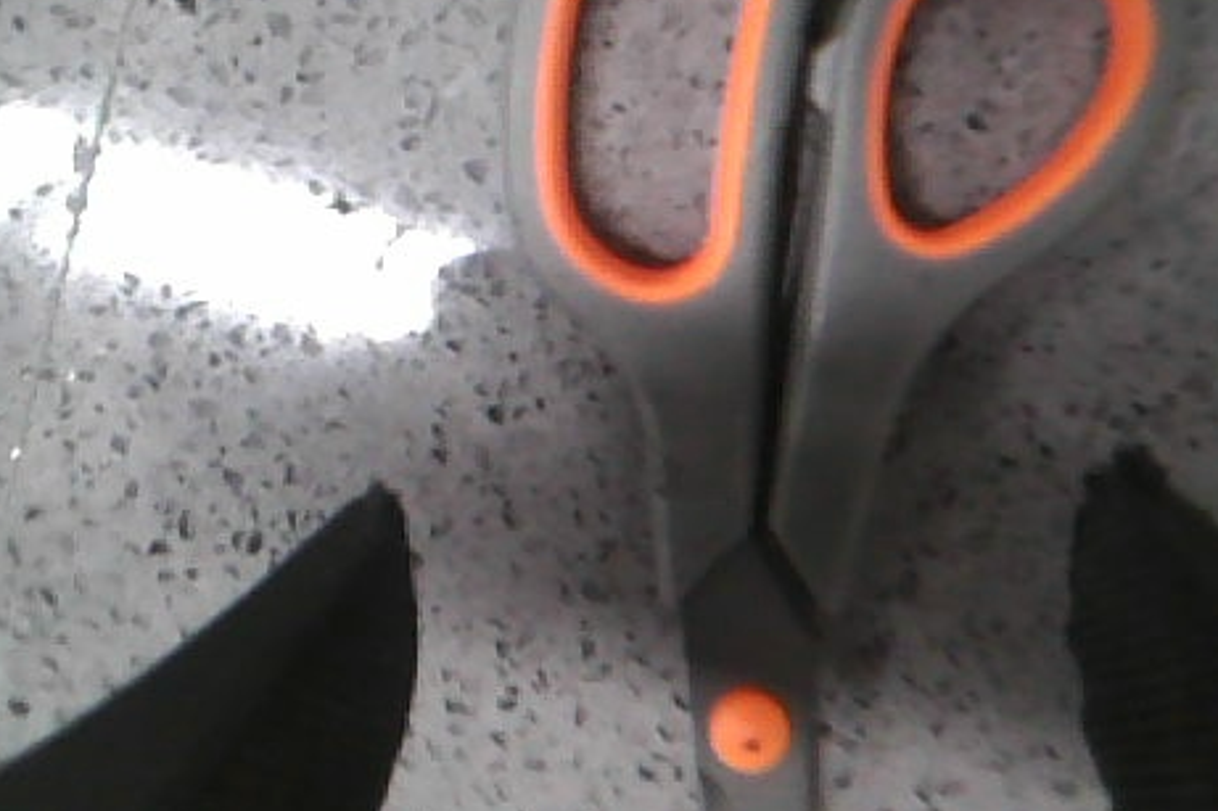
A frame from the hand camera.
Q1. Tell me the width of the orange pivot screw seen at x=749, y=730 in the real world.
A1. 1.0 centimeters.

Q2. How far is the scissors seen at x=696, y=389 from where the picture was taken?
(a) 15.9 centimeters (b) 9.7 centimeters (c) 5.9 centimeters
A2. (a) 15.9 centimeters

